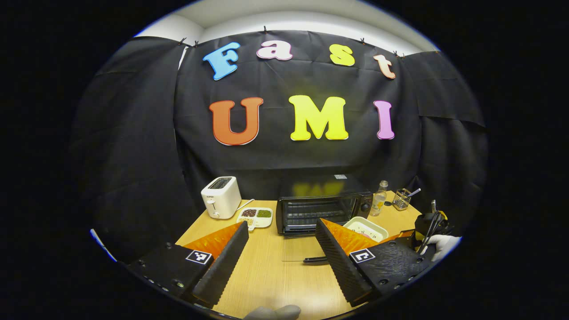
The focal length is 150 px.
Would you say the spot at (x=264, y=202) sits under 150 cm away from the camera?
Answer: yep
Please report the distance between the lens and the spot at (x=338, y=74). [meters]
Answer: 0.70 m
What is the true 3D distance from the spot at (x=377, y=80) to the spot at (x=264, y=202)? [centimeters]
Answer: 120 cm
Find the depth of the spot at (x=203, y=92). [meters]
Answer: 0.66 m
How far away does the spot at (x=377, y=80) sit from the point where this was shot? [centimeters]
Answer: 67 cm
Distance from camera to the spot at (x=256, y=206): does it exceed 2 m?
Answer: nope
